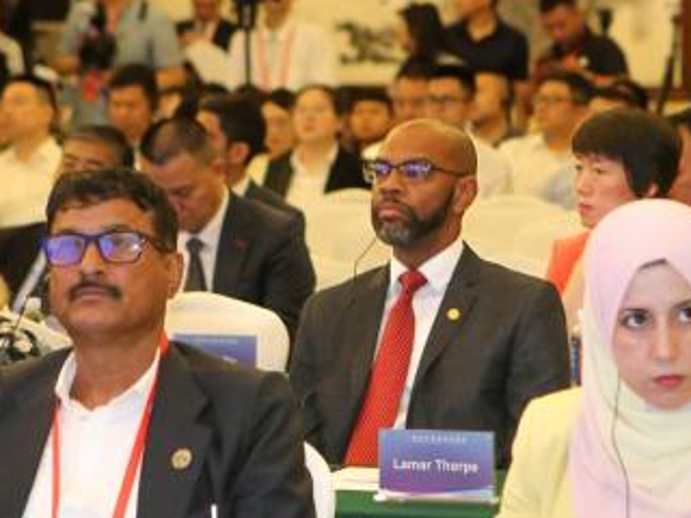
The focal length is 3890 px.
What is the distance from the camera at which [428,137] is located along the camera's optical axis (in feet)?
28.4

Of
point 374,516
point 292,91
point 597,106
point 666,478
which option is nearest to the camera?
point 666,478

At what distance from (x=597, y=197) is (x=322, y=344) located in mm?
1221

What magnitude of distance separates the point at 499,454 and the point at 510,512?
2594mm

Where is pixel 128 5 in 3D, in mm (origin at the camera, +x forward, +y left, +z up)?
(20058, 1118, 1307)

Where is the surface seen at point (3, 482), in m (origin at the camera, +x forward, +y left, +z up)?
(5.95, 0.52, -0.34)

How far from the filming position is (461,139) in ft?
28.6

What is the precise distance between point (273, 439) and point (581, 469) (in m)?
0.60

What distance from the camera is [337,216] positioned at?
13601 mm

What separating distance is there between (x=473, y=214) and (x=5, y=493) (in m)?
7.47

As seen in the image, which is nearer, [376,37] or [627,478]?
[627,478]

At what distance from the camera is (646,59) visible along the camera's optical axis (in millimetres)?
21934

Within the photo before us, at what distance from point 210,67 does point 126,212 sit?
14.7 metres

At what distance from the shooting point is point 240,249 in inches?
434

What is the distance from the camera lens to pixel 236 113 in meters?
13.1

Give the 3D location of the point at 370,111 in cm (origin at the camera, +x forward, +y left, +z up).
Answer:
(1825, -12, 69)

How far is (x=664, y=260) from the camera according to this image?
5.23 meters

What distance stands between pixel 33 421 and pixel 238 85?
13958 mm

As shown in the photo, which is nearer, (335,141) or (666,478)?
(666,478)

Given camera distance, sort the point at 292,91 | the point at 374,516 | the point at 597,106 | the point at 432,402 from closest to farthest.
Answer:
the point at 374,516, the point at 432,402, the point at 597,106, the point at 292,91

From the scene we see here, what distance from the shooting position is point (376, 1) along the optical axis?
2278 cm

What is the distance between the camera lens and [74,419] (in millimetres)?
5999
